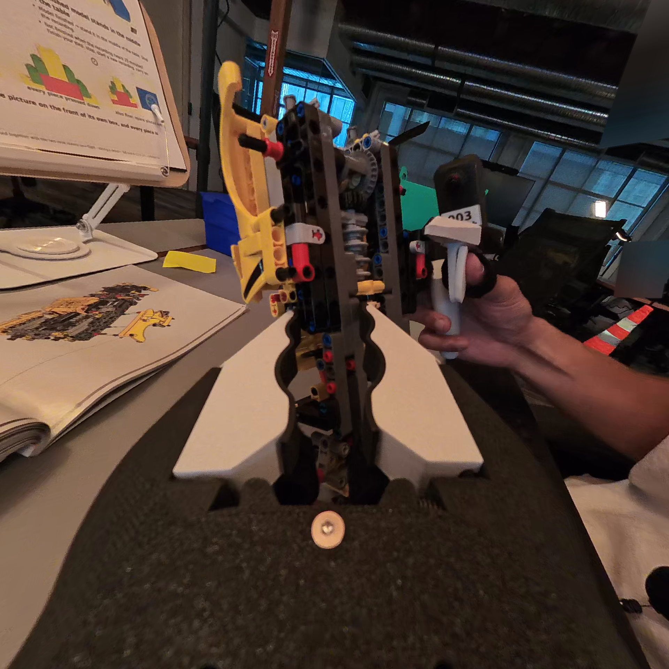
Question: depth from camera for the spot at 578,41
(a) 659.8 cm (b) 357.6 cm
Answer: (b)

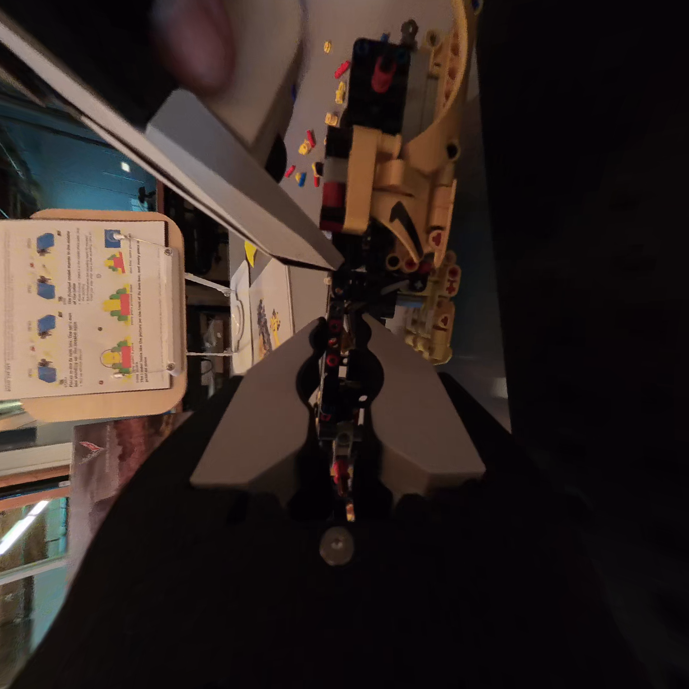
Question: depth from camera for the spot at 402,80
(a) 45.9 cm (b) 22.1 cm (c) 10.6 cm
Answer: (c)

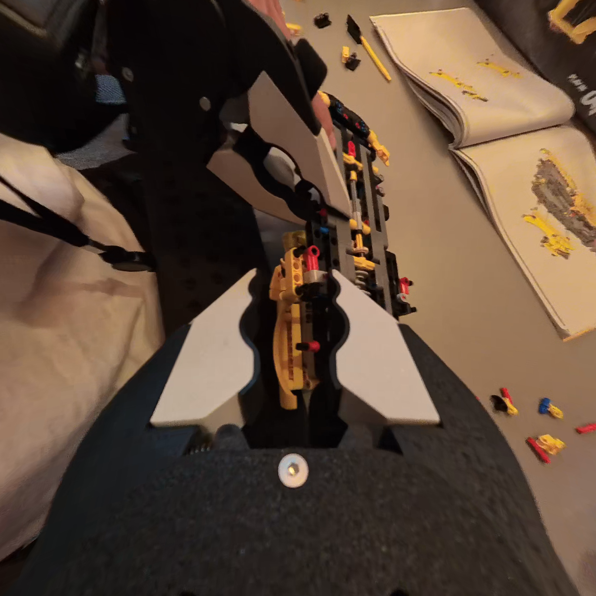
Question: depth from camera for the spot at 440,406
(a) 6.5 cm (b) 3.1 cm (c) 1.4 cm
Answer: (a)

